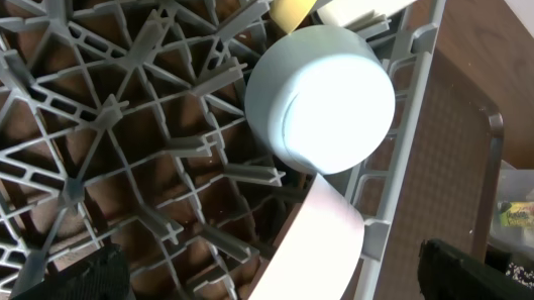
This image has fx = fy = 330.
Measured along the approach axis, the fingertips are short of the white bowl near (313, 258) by 7.5 centimetres.
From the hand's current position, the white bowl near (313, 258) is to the right.
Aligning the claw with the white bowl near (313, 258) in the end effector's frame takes 2.7 centimetres to the right and 7.6 centimetres down.
